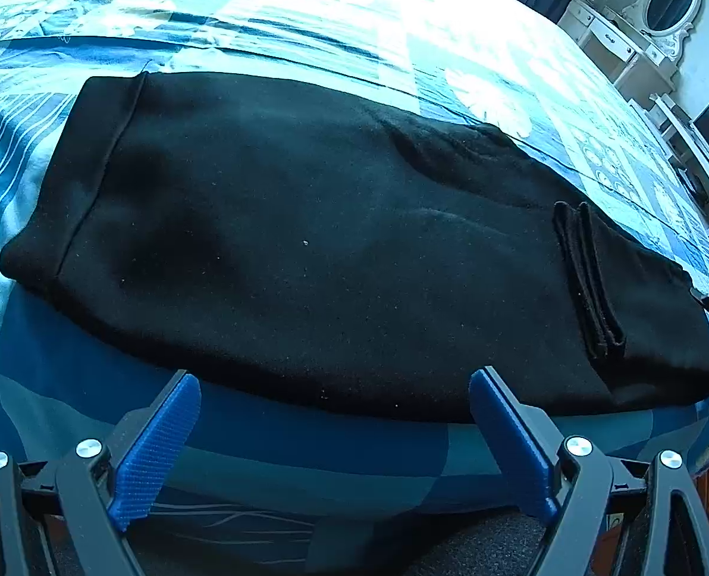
**Question:** Which is further into the scene, the surface at (x=379, y=566) or the surface at (x=584, y=27)?
**Answer:** The surface at (x=584, y=27)

**Question:** How far into the scene is the surface at (x=630, y=231), counting from the camera (cm)? A rough figure will do.
**Answer:** 38 cm

**Question:** What's the length of the vector from the surface at (x=507, y=197) to the surface at (x=630, y=231) (cm)? A rough figure will do.
**Answer:** 27 cm

**Question:** camera distance: the surface at (x=235, y=301) less than the surface at (x=643, y=347)? (yes/no)
**Answer:** Yes

**Question:** Camera-to-surface at (x=387, y=357) range (cm)? A rough figure will do.
**Answer:** 17 cm

**Question:** If you measured straight from the surface at (x=584, y=27) to the surface at (x=379, y=566) with a ruler, what would you get (cm)? A rough figure will do.
**Answer:** 315 cm

**Question:** Looking at this photo, what's the depth of the surface at (x=507, y=197) (cm)? A rough figure will do.
**Answer:** 26 cm

**Question:** How far off is the surface at (x=387, y=357) from the surface at (x=235, y=301) (cm)? A rough figure will do.
**Answer:** 7 cm

